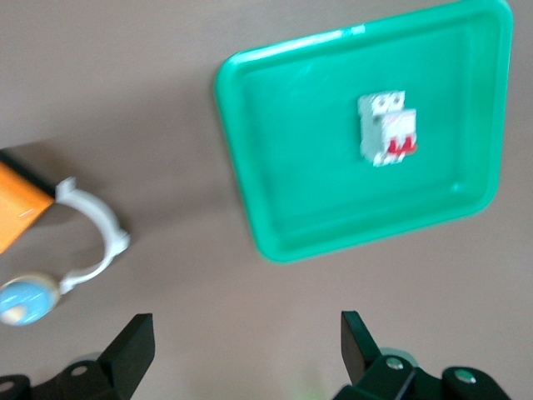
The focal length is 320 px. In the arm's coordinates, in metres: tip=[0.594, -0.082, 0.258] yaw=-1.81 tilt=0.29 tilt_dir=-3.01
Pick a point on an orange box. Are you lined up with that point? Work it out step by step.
Orange box: at (22, 202)
Where the gripper would land: (235, 176)
Error right in the picture ~ -0.217 m
Error up in the picture ~ -0.002 m
Picture right, in the arm's axes = (cos(yaw), sin(yaw)) = (cos(-1.81), sin(-1.81)) = (-0.237, -0.972)
Picture up, in the arm's axes = (-sin(yaw), cos(yaw)) = (0.972, -0.237)
Move = error right * picture right + error up * picture up = -0.217 * (-0.237, -0.972) + (-0.002) * (0.972, -0.237) = (0.049, 0.211) m
Goal = tip + move = (0.594, -0.082) + (0.049, 0.211) = (0.643, 0.129) m
Distance to move = sqrt(0.049**2 + 0.211**2) = 0.217 m
Lined up (within 0.02 m)? 0.217 >= 0.02, so no
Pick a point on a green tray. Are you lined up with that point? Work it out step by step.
Green tray: at (315, 199)
Where the gripper would land: (235, 176)
Error right in the picture ~ 0.105 m
Error up in the picture ~ -0.043 m
Picture right, in the arm's axes = (cos(yaw), sin(yaw)) = (cos(-1.81), sin(-1.81)) = (-0.237, -0.972)
Picture up, in the arm's axes = (-sin(yaw), cos(yaw)) = (0.972, -0.237)
Move = error right * picture right + error up * picture up = 0.105 * (-0.237, -0.972) + (-0.043) * (0.972, -0.237) = (-0.067, -0.092) m
Goal = tip + move = (0.594, -0.082) + (-0.067, -0.092) = (0.527, -0.174) m
Distance to move = sqrt((-0.067)**2 + (-0.092)**2) = 0.114 m
Lined up (within 0.02 m)? 0.114 >= 0.02, so no
